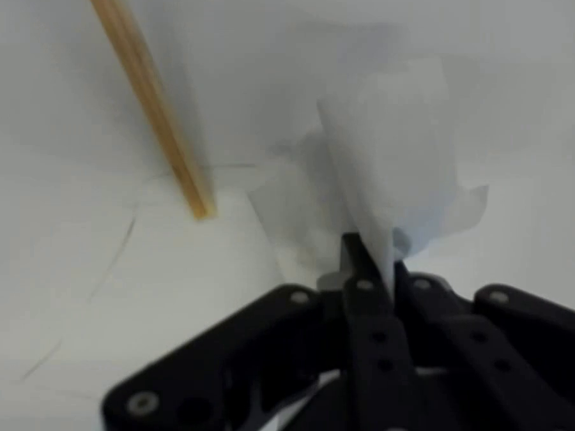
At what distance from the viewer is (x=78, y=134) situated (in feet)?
0.577

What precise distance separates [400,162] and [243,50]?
2.98 inches

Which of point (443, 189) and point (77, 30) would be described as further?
point (77, 30)

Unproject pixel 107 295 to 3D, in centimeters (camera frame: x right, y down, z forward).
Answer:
(-7.4, 3.3, 19.2)

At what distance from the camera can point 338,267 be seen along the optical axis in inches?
7.57

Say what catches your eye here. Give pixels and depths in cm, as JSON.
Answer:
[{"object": "wooden stick", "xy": [147, 87], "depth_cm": 17.4}, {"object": "napkin", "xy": [400, 142], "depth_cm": 14.4}]

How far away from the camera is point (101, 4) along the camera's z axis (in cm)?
16.6

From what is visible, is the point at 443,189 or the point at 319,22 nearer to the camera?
the point at 443,189

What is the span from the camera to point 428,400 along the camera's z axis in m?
0.086

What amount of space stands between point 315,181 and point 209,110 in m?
0.050

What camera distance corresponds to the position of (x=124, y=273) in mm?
191

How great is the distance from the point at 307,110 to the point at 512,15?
0.087 m

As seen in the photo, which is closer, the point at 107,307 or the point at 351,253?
the point at 351,253

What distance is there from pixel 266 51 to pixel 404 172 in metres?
0.073

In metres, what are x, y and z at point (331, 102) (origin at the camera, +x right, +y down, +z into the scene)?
(0.014, -0.036, 0.148)

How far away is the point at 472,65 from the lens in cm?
18.6

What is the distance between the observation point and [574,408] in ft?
0.252

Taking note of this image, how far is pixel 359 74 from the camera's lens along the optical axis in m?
0.182
